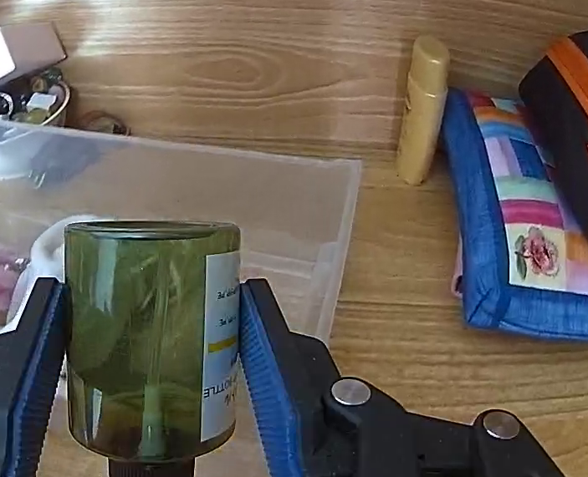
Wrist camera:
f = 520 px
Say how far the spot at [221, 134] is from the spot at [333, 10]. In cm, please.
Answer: about 13.9 centimetres
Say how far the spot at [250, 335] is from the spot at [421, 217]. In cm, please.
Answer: about 27.3 centimetres
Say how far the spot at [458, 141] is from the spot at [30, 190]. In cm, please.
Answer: about 30.7 centimetres
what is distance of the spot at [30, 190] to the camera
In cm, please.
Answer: about 34.6 centimetres
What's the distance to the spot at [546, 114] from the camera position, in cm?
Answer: about 29.1 centimetres
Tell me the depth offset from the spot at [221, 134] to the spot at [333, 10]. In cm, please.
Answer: about -7.2 centimetres
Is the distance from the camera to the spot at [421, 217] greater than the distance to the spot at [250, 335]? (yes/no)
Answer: yes
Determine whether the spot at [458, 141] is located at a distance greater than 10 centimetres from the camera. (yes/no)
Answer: yes
